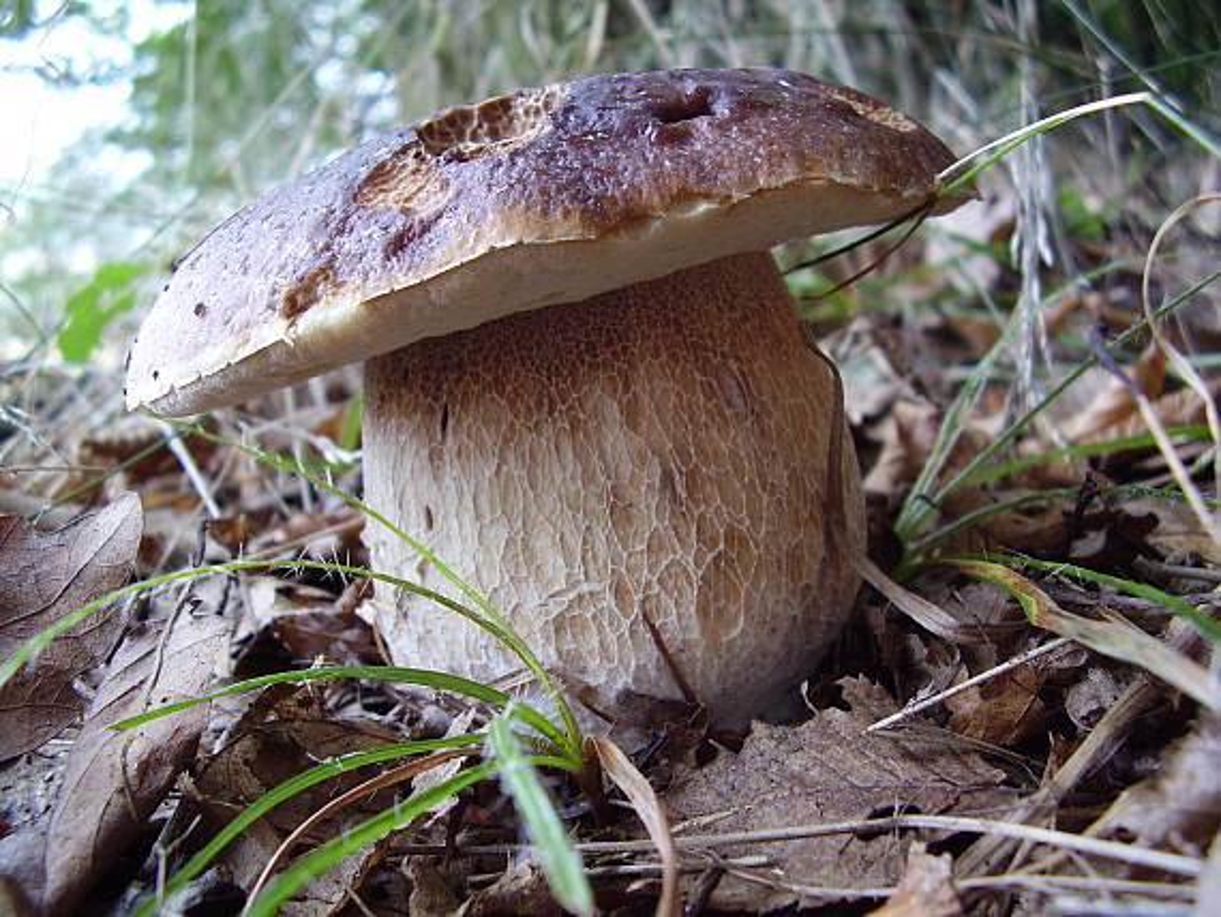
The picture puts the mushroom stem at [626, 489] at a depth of 0.191 m.
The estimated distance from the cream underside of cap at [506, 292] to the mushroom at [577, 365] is 0.030 m.
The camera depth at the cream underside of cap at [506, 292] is 0.167 m.
